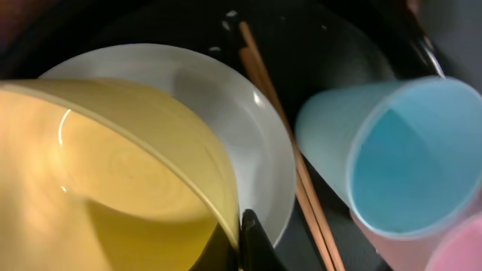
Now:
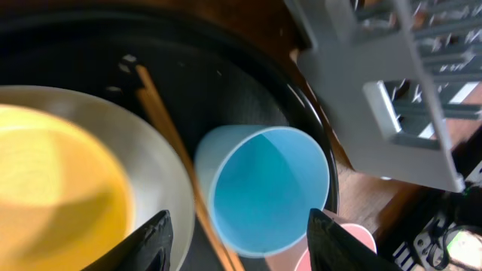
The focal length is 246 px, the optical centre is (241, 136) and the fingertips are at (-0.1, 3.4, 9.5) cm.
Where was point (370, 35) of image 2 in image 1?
out of view
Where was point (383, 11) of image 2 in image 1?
out of view
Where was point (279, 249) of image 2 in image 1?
[416, 230]
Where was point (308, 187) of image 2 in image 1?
[457, 161]
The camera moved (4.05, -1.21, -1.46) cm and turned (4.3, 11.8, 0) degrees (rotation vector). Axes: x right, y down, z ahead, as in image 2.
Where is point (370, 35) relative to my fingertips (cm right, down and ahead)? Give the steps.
Same point in image 1: out of view, so can't triangulate
Depth by eye: about 15.7 cm
Right of the camera = (x - centre x) * depth / focal length = (370 - 241) * 15.7 / 246 = 8.2 cm
Down from the camera = (y - centre y) * depth / focal length = (35 - 136) * 15.7 / 246 = -6.4 cm
From the fingertips = (right, down, depth) - fingertips = (8.2, -6.4, 15.7) - (-0.1, 3.4, 9.5) = (8.3, -9.8, 6.2) cm
Is that point where the fingertips would close? no
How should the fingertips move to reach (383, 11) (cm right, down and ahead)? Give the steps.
Same point in image 1: out of view, so can't triangulate
Depth by eye: about 14.6 cm
Right of the camera: about 8.6 cm
Down from the camera: about -7.5 cm
From the fingertips = (right, down, depth) - fingertips = (8.6, -7.5, 14.6) - (-0.1, 3.4, 9.5) = (8.7, -10.9, 5.1) cm
Is that point where the fingertips would close? no
